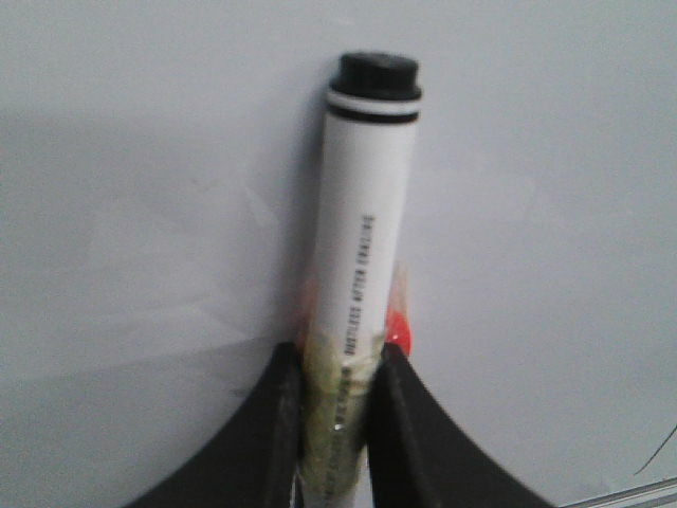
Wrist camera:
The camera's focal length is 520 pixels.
Along the optical axis, what's the offset from the pen near (365, 232) to the spot at (654, 287)?
(A) 4.3 in (B) 2.6 in (C) 6.9 in

(B)

What is the distance between the camera and the spot at (514, 330)?
(A) 5.7 in (B) 10.8 in

(A)

Estimate depth: the spot at (549, 461).
(A) 2.7 in (B) 7.8 in (C) 4.6 in (D) 1.6 in

(B)

Please report the distance between the lens and the spot at (114, 473).
(A) 2.6 in (B) 5.3 in

(B)

Please tell me the depth of the spot at (276, 257) as seen from the camera.
(A) 2.0 in (B) 4.3 in

(B)

Estimate the distance from the camera to the spot at (443, 151).
(A) 4.2 in (B) 7.7 in

(A)

Less than 1 in between the lens and the spot at (43, 188)?
(A) No (B) Yes

(A)

